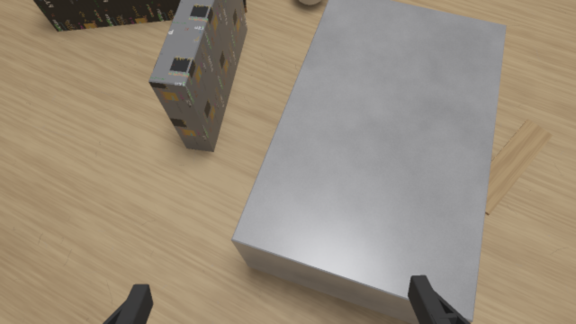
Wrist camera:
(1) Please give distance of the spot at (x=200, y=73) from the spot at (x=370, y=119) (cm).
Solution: 13.5
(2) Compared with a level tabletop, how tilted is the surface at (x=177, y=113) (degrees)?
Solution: 90
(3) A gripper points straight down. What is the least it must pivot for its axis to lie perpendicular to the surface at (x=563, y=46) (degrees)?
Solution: 0
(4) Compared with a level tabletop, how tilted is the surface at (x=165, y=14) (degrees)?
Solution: 90
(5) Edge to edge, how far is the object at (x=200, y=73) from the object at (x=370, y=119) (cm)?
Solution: 7.0
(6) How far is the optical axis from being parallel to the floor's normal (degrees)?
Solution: 26
